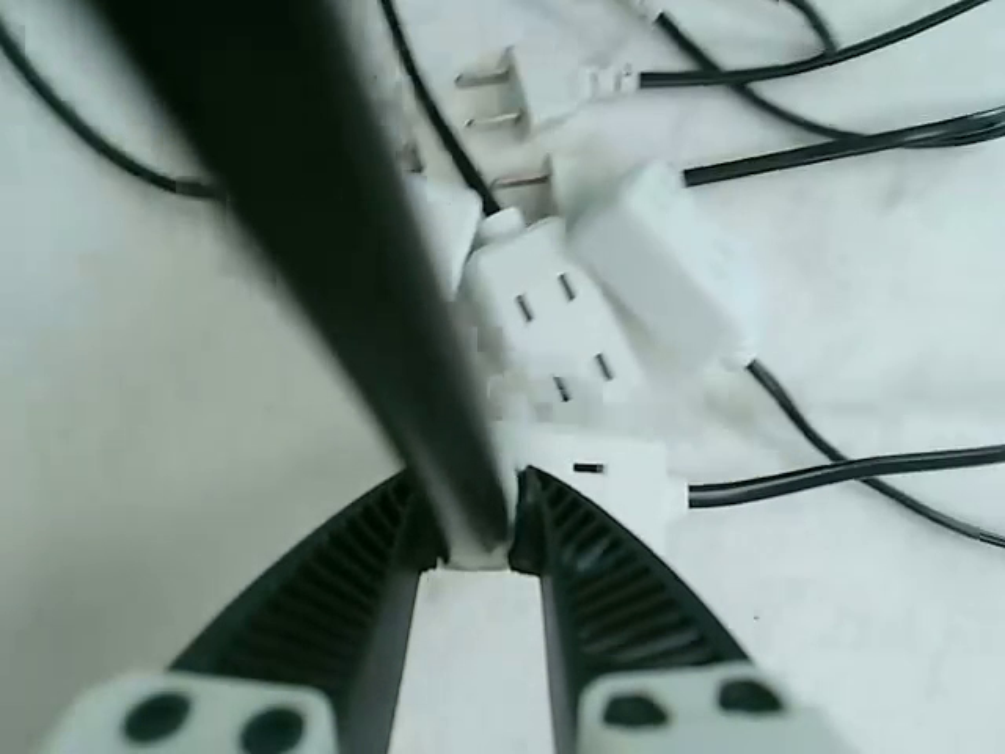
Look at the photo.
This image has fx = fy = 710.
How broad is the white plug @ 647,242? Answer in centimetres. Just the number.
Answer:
3.0
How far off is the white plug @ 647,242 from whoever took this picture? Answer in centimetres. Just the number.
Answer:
17.6
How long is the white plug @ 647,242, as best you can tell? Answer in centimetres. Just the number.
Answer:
5.5
